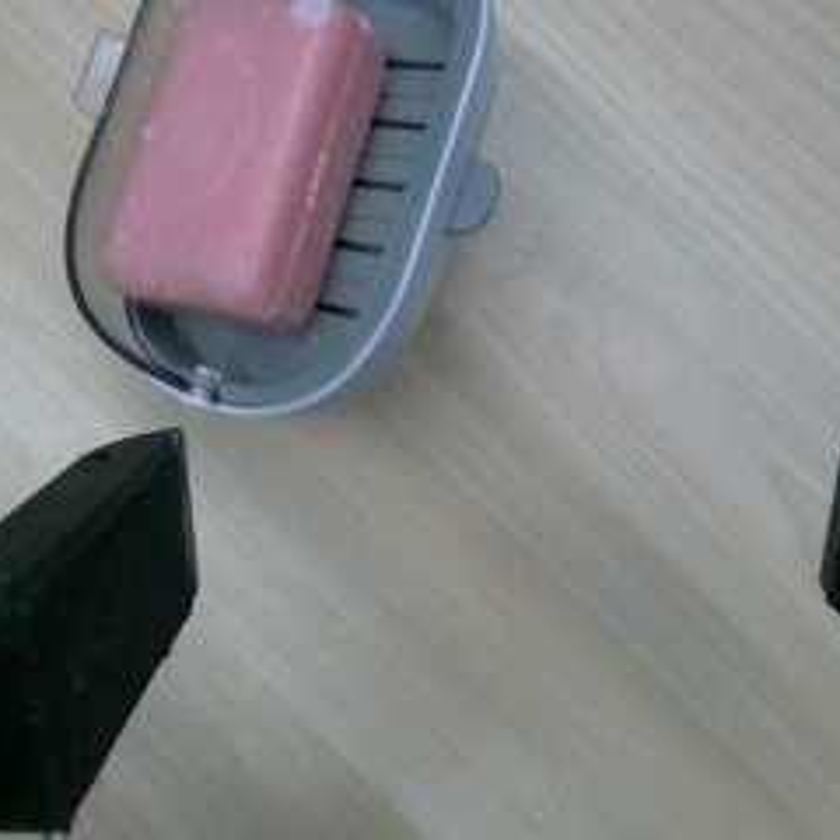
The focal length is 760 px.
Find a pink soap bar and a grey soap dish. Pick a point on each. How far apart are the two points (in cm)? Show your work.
Pink soap bar: pixel (229, 201), depth ≈ 16.7 cm
Grey soap dish: pixel (246, 372), depth ≈ 18.7 cm
Offset in the image plane ≈ 3.7 cm
Depth offset = 18.7 − 16.7 = 2.0 cm
Distance = √(offset in the image plane² + depth offset²) = √(3.7² + 2.0²) = 4.2 cm
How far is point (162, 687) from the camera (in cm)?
22.0
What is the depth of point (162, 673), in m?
0.22
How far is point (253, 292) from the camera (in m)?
0.17
